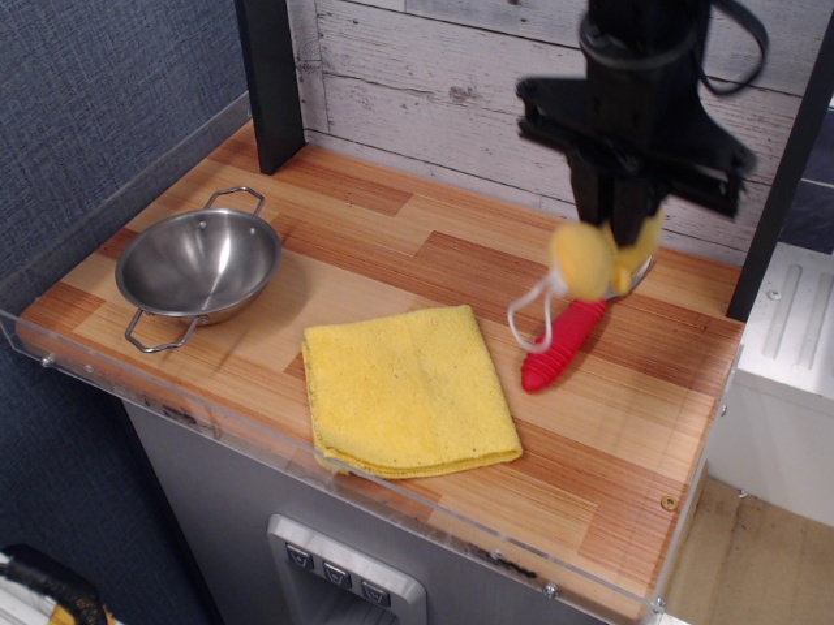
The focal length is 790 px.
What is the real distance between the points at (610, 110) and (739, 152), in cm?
5.1
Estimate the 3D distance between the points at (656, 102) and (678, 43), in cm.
2.4
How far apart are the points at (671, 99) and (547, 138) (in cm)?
6.1
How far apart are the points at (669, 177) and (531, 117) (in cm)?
6.7
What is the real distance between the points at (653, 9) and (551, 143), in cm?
10.0
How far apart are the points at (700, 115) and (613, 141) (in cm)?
3.6
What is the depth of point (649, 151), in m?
0.312
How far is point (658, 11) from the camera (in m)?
0.260
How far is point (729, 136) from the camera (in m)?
0.307
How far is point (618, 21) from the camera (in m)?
0.272
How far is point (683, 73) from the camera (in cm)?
30.5
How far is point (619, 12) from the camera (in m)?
0.269
